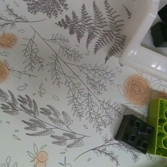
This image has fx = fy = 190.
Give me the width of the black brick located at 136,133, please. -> 36 millimeters
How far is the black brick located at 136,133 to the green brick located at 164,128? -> 44 millimeters
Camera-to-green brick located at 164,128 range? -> 225 millimeters
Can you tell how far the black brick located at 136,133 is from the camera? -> 207 millimeters
